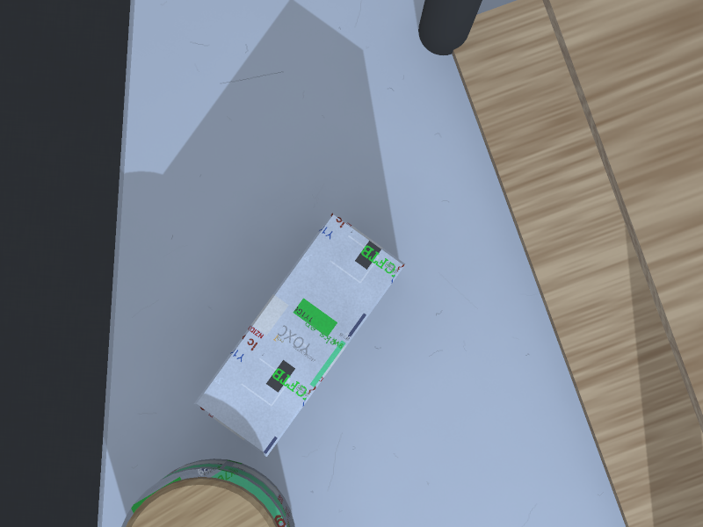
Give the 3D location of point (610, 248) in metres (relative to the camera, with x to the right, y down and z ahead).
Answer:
(0.102, -0.006, 0.837)

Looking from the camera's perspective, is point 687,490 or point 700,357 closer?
point 700,357

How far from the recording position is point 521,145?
2.749 feet

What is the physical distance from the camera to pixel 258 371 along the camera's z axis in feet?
2.551

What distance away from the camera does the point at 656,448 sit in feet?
2.735

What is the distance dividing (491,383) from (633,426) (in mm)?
58

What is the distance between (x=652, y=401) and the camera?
83.4cm

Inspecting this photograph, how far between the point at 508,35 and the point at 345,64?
0.217 ft

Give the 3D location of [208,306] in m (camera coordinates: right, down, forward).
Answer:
(-0.057, 0.017, 0.847)

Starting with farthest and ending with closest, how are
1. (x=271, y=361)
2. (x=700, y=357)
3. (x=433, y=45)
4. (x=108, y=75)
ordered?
(x=108, y=75)
(x=433, y=45)
(x=271, y=361)
(x=700, y=357)

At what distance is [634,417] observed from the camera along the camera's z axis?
0.834 metres

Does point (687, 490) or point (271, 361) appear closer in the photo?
point (271, 361)

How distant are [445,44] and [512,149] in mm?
52

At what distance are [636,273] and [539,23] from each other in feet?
0.349

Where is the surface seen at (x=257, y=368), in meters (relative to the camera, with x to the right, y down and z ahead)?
(-0.035, 0.039, 0.778)

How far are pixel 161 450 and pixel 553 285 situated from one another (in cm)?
16.9

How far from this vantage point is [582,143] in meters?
0.838

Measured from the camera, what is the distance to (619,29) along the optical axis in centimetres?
55.0

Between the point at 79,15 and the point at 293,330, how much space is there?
74.5cm

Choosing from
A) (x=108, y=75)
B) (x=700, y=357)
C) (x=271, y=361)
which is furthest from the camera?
(x=108, y=75)

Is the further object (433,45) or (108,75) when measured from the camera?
(108,75)

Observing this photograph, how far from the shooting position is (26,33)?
1.476 m

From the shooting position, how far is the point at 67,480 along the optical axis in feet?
4.804
